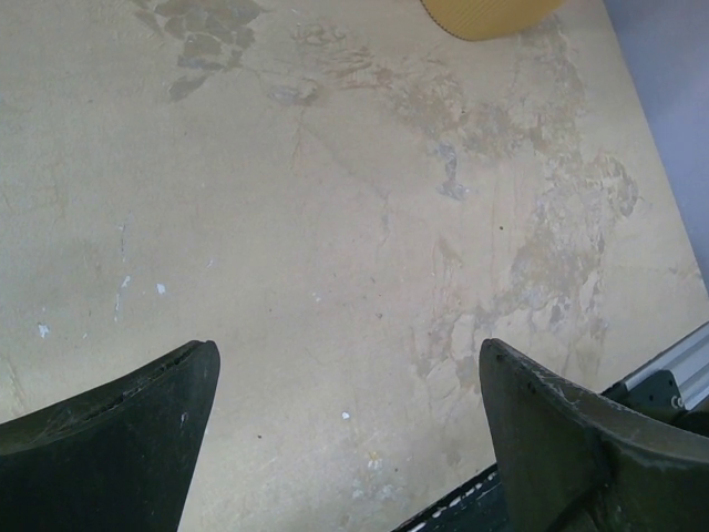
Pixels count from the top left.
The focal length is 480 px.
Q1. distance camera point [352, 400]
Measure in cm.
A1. about 37.2 cm

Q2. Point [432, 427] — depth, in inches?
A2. about 15.6 in

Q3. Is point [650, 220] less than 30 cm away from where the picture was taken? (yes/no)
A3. no

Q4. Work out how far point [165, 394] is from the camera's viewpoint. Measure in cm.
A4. about 11.0 cm

